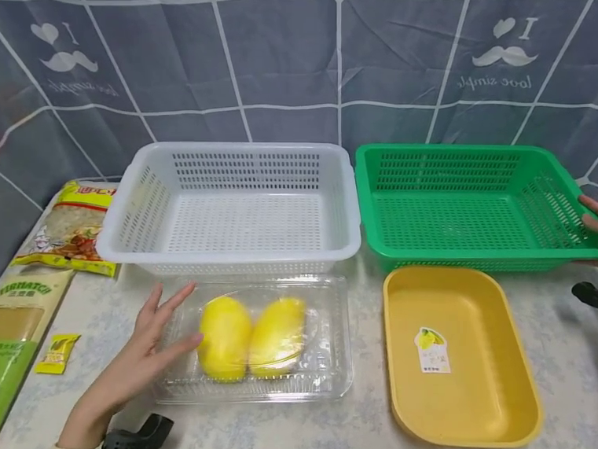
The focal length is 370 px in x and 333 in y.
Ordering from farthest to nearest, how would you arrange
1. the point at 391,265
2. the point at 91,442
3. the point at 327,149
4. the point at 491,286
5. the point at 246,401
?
the point at 327,149 → the point at 391,265 → the point at 491,286 → the point at 246,401 → the point at 91,442

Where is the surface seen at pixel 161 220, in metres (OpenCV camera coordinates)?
(-0.228, -0.008, 0.638)

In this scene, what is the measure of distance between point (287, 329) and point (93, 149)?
1.731 feet

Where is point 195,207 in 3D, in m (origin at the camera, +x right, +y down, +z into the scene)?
(-0.181, -0.034, 0.672)

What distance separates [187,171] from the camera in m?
0.672

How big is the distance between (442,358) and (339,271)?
20.4 cm

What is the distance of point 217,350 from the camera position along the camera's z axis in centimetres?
45.5

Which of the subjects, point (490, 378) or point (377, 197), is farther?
point (377, 197)

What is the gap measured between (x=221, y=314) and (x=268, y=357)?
84 millimetres

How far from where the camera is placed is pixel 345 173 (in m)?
0.592

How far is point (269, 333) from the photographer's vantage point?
0.457m

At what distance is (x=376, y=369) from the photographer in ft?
1.556

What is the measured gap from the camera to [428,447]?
40.7 centimetres

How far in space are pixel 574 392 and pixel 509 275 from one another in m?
0.200

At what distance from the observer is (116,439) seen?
0.362 m

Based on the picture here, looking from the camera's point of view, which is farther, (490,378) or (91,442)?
(490,378)

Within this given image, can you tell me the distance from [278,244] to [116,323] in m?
0.262

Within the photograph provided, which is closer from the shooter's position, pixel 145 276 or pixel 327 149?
pixel 145 276

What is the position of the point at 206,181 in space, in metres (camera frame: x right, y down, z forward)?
(-0.167, -0.086, 0.688)

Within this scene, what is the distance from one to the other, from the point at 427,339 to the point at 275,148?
411 millimetres

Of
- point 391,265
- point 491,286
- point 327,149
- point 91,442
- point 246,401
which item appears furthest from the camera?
point 327,149

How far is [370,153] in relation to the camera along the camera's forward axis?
2.083 feet

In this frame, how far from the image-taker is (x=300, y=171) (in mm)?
670
